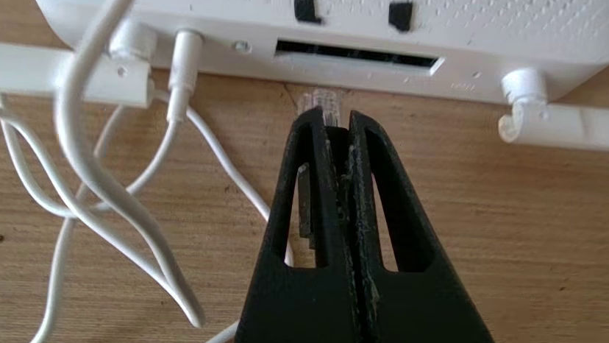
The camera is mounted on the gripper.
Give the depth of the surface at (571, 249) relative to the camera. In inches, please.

6.8

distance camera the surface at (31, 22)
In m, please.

0.166

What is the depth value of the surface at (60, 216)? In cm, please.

14.8

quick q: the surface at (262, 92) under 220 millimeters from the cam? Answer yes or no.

Yes.

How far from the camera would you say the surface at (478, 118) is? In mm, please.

184

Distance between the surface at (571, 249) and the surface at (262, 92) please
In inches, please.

4.9

